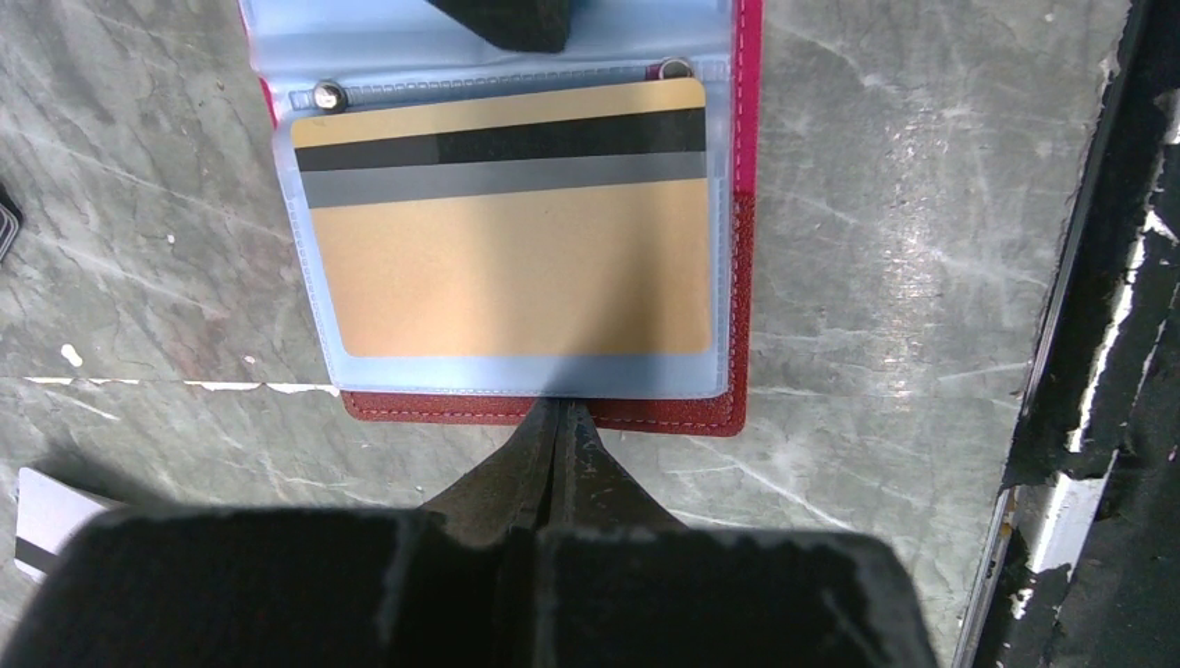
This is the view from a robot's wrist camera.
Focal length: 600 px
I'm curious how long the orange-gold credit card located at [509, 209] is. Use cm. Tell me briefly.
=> About 8.4 cm.
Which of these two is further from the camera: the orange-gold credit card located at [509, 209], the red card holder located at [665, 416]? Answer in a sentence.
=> The more distant is the red card holder.
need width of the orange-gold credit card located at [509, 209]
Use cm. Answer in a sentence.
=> I'd put it at 5.3 cm.
